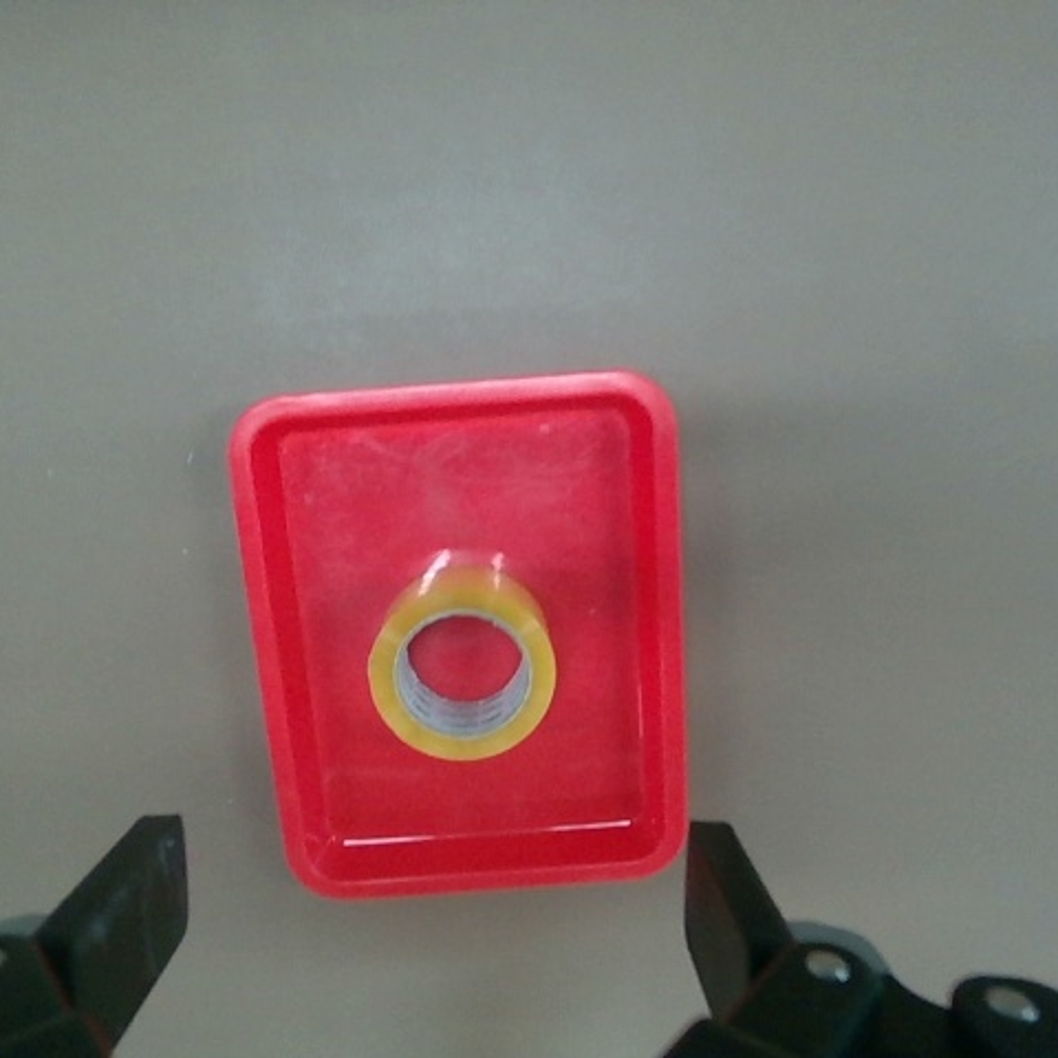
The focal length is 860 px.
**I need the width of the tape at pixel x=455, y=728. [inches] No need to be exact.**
Approximately 4 inches

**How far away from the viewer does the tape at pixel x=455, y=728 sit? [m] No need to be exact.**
Approximately 0.53 meters

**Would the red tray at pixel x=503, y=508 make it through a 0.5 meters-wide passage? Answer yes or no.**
Yes

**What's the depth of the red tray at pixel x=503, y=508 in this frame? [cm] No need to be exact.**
Approximately 54 centimeters

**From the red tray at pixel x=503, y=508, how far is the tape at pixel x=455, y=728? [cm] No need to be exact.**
Approximately 14 centimeters

